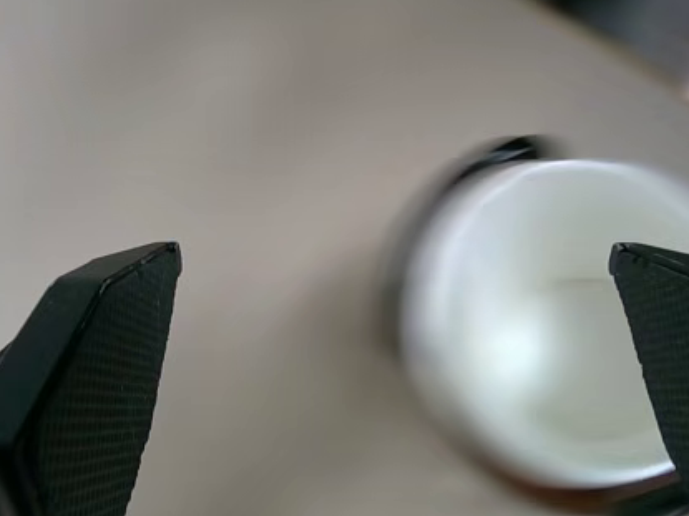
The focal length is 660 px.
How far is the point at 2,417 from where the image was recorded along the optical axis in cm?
6.0

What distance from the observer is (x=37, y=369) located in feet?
0.210

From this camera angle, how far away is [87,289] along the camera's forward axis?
75 millimetres

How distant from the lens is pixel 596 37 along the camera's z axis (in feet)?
0.974

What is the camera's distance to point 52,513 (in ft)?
0.206

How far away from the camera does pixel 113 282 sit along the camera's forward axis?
7.7 centimetres

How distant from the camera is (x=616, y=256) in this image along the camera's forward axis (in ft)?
0.353

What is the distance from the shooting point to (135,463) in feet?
0.280

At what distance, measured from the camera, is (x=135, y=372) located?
3.31 inches
